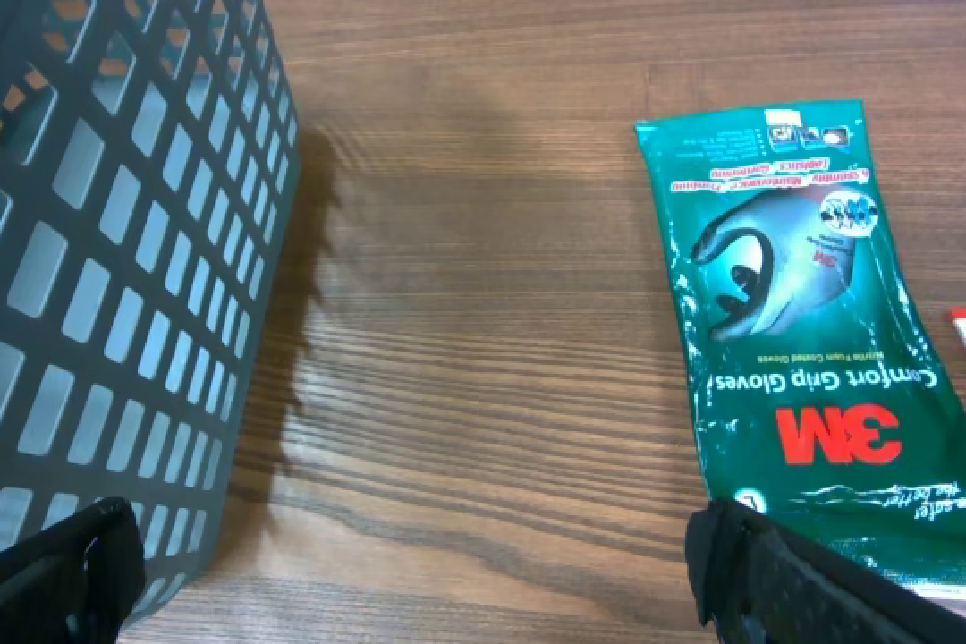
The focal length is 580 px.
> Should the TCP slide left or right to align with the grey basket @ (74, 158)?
Left
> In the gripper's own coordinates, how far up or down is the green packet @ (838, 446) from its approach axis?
Down 11.8 cm
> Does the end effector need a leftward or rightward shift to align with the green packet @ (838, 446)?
Right
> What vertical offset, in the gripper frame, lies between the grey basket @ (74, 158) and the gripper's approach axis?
Up 4.0 cm
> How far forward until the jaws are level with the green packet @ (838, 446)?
About 17.2 cm
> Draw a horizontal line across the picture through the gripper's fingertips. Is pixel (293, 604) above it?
No
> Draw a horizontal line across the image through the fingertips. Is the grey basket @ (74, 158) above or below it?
Above
